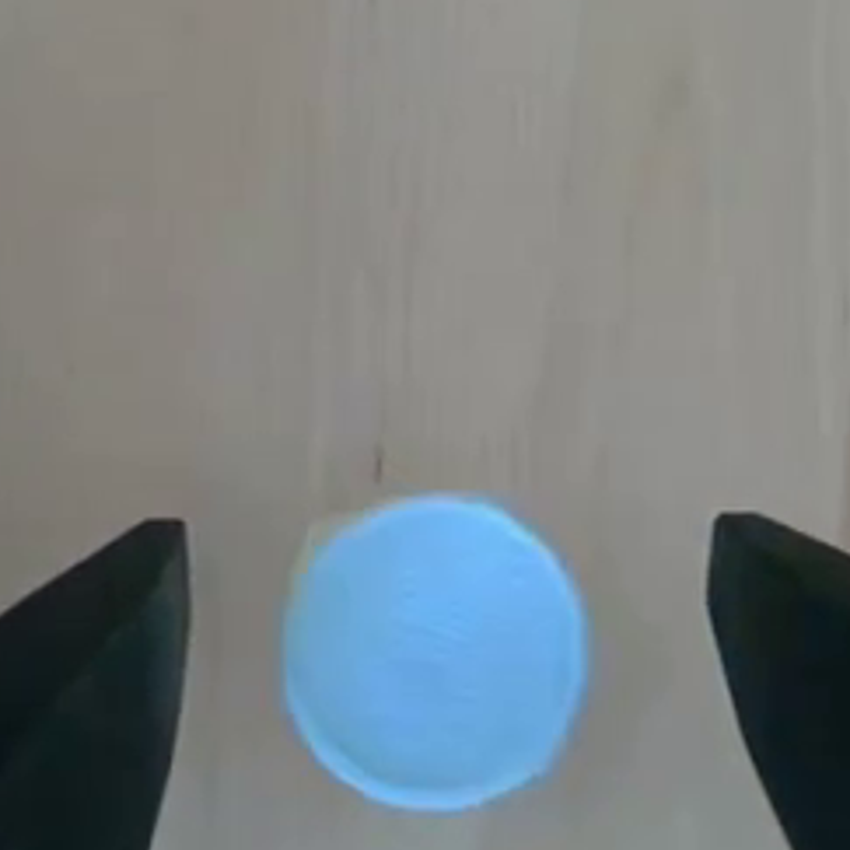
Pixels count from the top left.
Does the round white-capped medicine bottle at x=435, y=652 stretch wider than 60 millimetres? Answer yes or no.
no

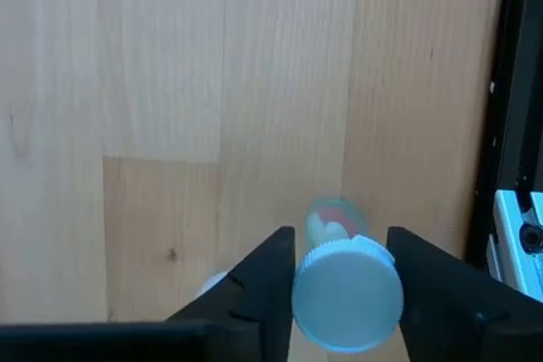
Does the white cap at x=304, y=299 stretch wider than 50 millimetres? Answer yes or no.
no

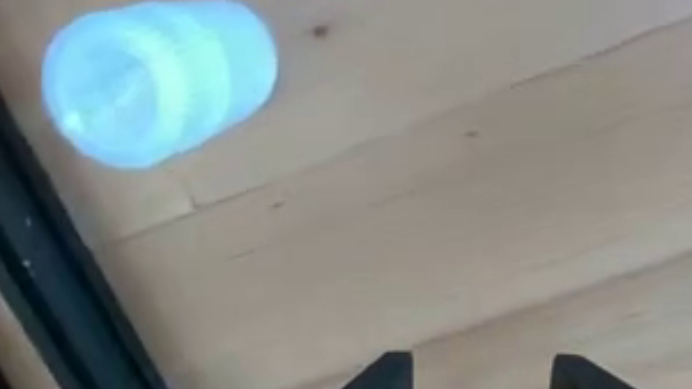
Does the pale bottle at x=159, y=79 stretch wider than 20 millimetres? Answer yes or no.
yes

